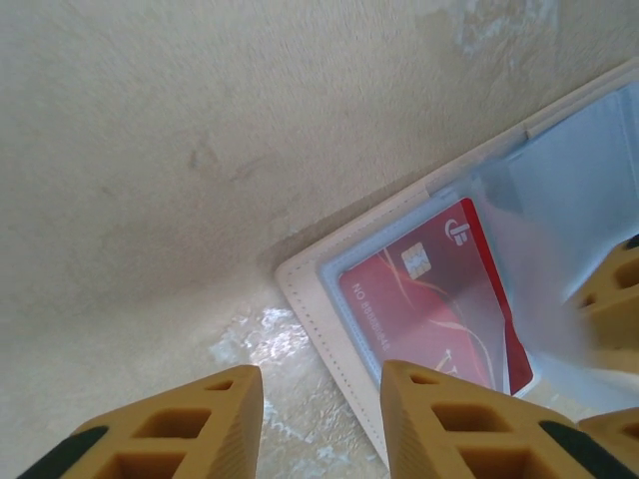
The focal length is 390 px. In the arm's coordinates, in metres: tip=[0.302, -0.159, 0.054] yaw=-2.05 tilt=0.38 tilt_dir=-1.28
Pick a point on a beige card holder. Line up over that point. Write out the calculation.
Beige card holder: at (298, 278)
Spot straight below the gripper: (286, 316)
Offset right in the image ≈ 0.004 m
Offset up in the image ≈ 0.012 m
Image right, in the arm's axes = (cos(yaw), sin(yaw)) = (cos(-2.05), sin(-2.05)) = (-0.461, -0.887)
Image up, in the arm's axes = (-sin(yaw), cos(yaw)) = (0.887, -0.461)
Move = offset right * image right + offset up * image up = 0.004 * (-0.461, -0.887) + 0.012 * (0.887, -0.461) = (0.009, -0.009) m
New position = tip + move = (0.302, -0.159) + (0.009, -0.009) = (0.311, -0.168) m
Distance to move = sqrt(0.009^2 + (-0.009)^2) = 0.013 m
Lined up already (within 0.02 m)? 0.013 < 0.02, so yes
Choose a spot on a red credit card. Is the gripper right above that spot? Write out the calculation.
Red credit card: at (426, 298)
Spot straight below the gripper: (286, 316)
Offset right in the image ≈ 0.047 m
Offset up in the image ≈ 0.004 m
Image right, in the arm's axes = (cos(yaw), sin(yaw)) = (cos(-2.05), sin(-2.05)) = (-0.461, -0.887)
Image up, in the arm's axes = (-sin(yaw), cos(yaw)) = (0.887, -0.461)
Move = offset right * image right + offset up * image up = 0.047 * (-0.461, -0.887) + 0.004 * (0.887, -0.461) = (-0.018, -0.044) m
New position = tip + move = (0.302, -0.159) + (-0.018, -0.044) = (0.284, -0.203) m
Distance to move = sqrt((-0.018)^2 + (-0.044)^2) = 0.048 m
Lined up (within 0.02 m)? 0.048 >= 0.02, so no
